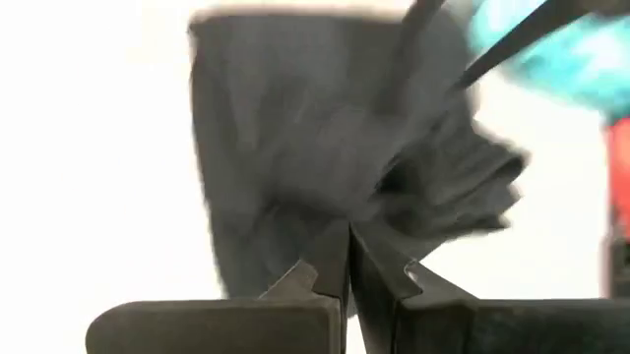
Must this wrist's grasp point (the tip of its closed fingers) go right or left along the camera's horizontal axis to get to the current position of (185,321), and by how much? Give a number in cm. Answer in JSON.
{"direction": "left", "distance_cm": 2.5}

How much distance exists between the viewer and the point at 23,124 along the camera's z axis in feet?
0.675

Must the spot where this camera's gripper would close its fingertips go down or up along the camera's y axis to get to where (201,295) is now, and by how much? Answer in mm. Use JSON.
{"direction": "down", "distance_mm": 58}

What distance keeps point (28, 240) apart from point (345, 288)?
21.6 centimetres

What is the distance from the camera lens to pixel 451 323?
39 mm

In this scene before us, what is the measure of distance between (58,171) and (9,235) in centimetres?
4.5

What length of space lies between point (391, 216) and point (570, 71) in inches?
11.86

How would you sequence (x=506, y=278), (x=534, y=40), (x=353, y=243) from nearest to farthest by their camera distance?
(x=353, y=243) < (x=534, y=40) < (x=506, y=278)

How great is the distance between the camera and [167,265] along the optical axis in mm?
211

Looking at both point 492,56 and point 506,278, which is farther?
point 506,278

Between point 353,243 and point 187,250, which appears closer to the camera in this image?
point 353,243

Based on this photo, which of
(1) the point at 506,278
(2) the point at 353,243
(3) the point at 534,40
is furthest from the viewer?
(1) the point at 506,278

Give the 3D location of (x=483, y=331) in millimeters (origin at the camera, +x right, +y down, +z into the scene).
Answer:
(19, 17, 36)

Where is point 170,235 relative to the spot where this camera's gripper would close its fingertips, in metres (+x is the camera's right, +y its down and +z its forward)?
(-0.111, 0.019, 0.108)

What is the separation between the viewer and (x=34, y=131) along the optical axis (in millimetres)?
207

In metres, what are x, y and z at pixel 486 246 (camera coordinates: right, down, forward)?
(0.173, 0.067, 0.324)

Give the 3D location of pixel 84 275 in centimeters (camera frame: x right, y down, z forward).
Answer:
(-14.3, 5.8, 19.3)

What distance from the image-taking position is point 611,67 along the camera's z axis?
1.137 ft

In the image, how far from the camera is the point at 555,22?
0.579ft

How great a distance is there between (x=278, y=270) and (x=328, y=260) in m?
0.148

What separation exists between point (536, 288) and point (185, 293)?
1.128ft

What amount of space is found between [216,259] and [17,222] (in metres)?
0.117

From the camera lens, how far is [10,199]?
0.626ft

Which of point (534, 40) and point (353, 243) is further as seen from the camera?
point (534, 40)

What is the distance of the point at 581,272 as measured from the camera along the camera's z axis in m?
0.363

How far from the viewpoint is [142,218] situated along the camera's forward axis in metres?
0.215

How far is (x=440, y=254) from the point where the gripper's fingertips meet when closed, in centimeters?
22.2
